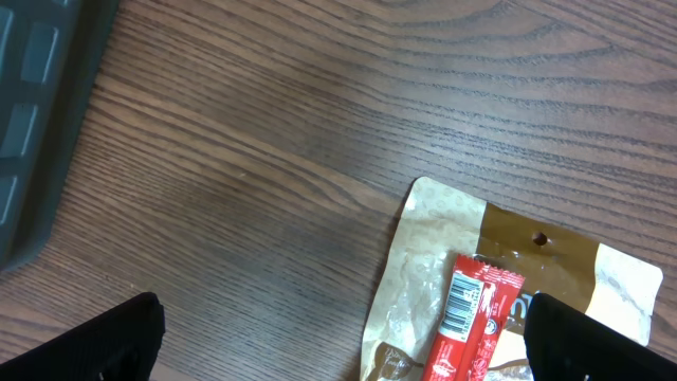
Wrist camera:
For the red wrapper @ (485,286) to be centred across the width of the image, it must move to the left.
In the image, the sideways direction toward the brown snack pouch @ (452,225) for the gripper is right.
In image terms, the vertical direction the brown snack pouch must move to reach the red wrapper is down.
